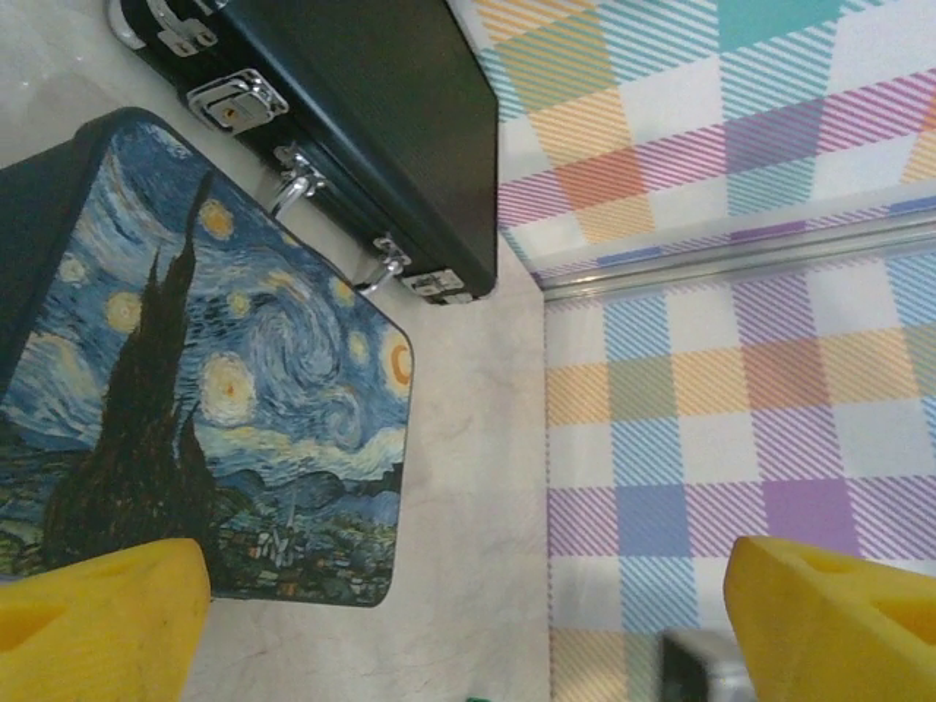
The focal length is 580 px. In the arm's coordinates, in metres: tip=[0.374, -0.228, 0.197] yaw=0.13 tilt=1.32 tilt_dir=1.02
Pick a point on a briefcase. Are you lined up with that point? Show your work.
Briefcase: at (367, 117)
Where the gripper would land, going straight down: (53, 577)
Gap right in the picture ≈ 0.100 m
Gap up in the picture ≈ 0.227 m
Picture right, in the arm's axes = (cos(yaw), sin(yaw)) = (cos(0.13), sin(0.13)) = (0.992, 0.130)
Picture up, in the arm's axes = (-sin(yaw), cos(yaw)) = (-0.130, 0.992)
Move = gap right * picture right + gap up * picture up = 0.100 * (0.992, 0.130) + 0.227 * (-0.130, 0.992) = (0.070, 0.238) m
New position = tip + move = (0.374, -0.228) + (0.070, 0.238) = (0.444, 0.010) m
Distance to move = sqrt(0.070^2 + 0.238^2) = 0.248 m
Lined up (within 0.02 m)? 0.248 >= 0.02, so no
